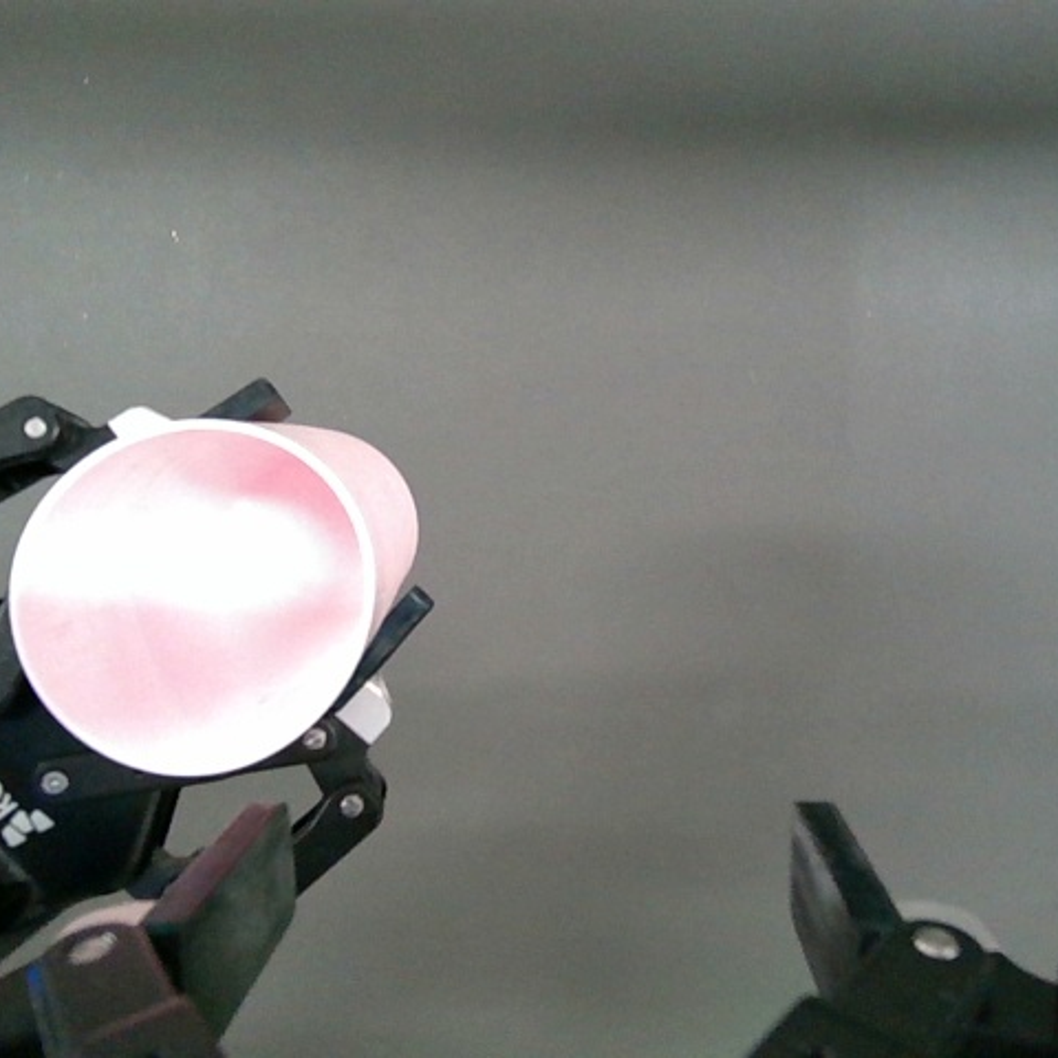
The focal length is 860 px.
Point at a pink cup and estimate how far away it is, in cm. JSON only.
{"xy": [210, 571], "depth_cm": 21.1}
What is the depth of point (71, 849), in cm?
20.6
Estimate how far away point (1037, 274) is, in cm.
54.9
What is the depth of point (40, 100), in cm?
54.9
